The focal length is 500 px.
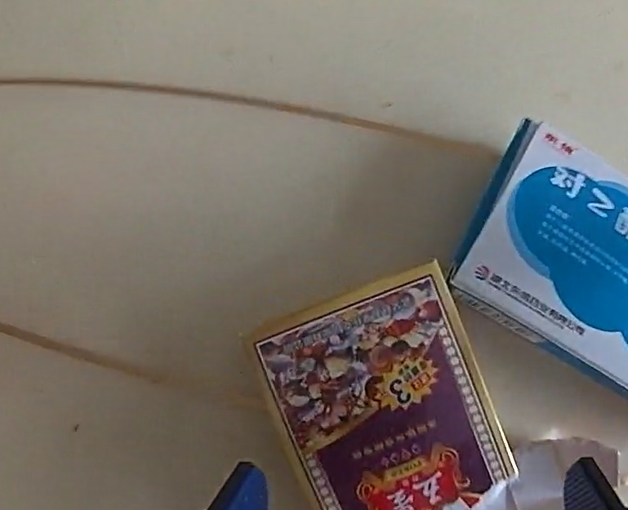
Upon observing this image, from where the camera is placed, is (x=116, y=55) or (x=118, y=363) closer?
(x=118, y=363)

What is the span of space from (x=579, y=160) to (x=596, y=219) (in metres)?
0.020

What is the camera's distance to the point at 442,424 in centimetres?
12.8

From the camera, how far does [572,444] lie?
0.139 meters

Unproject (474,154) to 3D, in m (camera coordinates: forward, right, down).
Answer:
(0.166, 0.053, -0.036)

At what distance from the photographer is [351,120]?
17.1cm

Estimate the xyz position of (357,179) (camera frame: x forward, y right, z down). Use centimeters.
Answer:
(16.7, 1.4, -2.5)

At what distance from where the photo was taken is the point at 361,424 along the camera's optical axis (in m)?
0.130

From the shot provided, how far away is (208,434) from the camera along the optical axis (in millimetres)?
154

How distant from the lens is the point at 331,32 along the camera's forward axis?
180 mm

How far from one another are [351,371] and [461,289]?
0.039 metres

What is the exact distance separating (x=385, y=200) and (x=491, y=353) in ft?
0.200

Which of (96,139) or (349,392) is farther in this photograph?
(96,139)

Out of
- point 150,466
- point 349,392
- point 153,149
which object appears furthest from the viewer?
point 153,149

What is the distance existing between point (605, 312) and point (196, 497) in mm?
143

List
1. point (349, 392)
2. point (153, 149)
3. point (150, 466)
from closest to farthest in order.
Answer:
point (349, 392) → point (150, 466) → point (153, 149)

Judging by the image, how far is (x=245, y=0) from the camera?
0.612 feet

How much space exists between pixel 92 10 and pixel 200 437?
0.188 metres

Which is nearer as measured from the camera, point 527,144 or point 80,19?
point 527,144

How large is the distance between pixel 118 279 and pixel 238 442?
0.069 meters

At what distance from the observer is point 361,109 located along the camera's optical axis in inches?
6.77

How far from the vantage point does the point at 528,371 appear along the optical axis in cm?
14.9

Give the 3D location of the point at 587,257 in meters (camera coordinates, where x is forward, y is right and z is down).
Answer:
(0.132, 0.079, -0.001)
